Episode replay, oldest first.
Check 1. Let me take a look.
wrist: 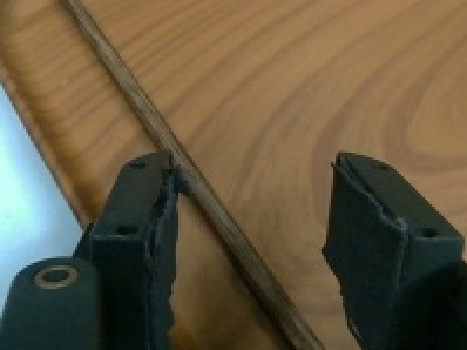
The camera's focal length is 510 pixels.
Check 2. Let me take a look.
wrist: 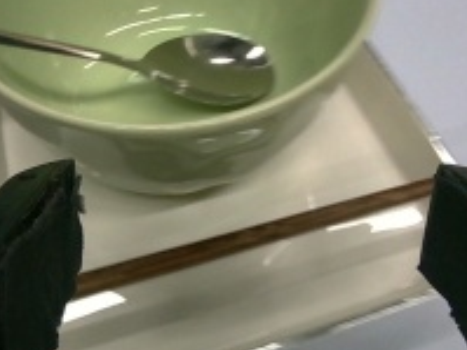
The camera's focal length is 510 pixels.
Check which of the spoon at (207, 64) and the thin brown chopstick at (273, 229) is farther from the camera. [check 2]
spoon
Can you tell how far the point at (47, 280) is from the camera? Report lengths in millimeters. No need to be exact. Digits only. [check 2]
78
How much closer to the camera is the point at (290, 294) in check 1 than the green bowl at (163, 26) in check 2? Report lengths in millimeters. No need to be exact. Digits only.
78
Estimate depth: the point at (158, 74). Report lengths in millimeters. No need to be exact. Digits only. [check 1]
146
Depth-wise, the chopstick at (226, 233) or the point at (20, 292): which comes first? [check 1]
point at (20, 292)
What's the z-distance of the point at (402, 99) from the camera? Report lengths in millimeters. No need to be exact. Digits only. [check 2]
179
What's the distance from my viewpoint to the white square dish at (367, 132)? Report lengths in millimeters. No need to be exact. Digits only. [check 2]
192
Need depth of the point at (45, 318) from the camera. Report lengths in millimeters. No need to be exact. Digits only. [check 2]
77
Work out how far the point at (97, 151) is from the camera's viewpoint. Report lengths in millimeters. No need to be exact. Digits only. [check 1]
135
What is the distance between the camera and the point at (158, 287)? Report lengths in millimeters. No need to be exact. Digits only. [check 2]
157
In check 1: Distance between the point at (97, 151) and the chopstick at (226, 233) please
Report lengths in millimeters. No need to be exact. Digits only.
42
